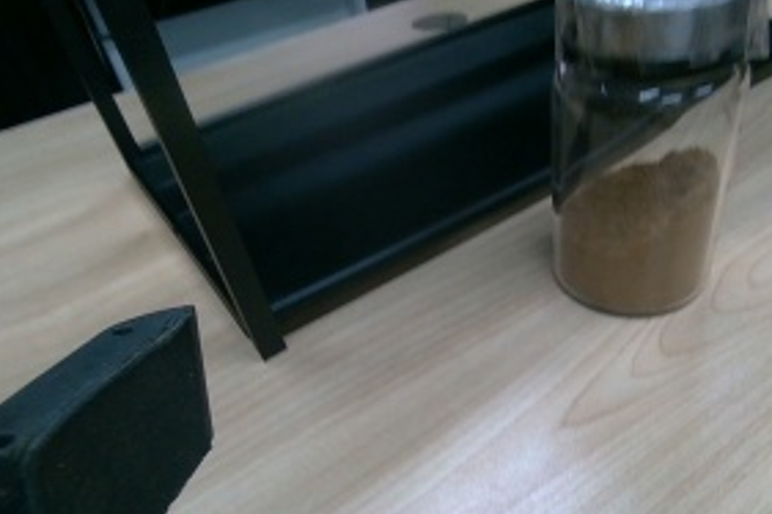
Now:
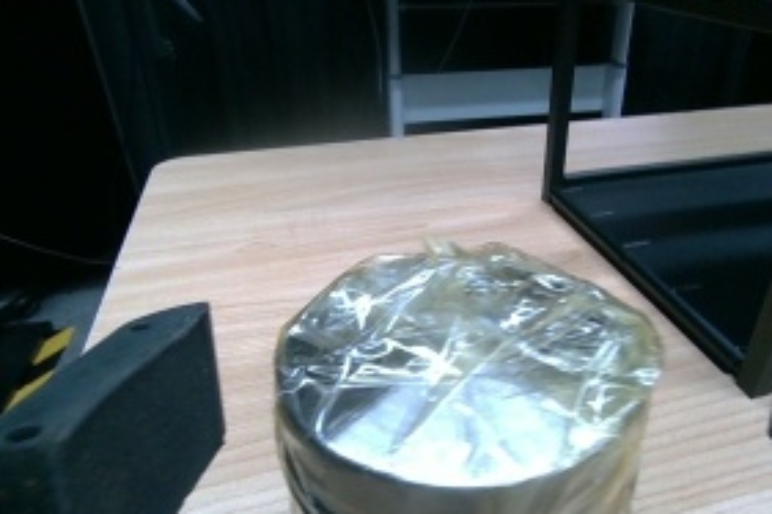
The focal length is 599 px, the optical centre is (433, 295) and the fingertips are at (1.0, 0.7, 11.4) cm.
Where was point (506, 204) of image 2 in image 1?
[90, 193]
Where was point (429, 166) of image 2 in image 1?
[19, 164]
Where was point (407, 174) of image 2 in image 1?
out of view
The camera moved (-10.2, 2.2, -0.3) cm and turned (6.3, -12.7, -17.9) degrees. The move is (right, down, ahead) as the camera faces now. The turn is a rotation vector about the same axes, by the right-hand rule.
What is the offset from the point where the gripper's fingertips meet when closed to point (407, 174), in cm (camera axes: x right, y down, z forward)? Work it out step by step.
Same point in image 1: out of view, so can't triangulate
Depth ≈ 32.9 cm
Right of the camera = (x - centre x) × depth / focal length = (407 - 433) × 32.9 / 599 = -1.4 cm
Down from the camera = (y - centre y) × depth / focal length = (174 - 295) × 32.9 / 599 = -6.6 cm
Offset = (right, down, depth) - fingertips = (-1.4, -6.6, 32.9) - (1.0, 0.7, 11.4) = (-2.4, -7.3, 21.5) cm
Between the fingers? no
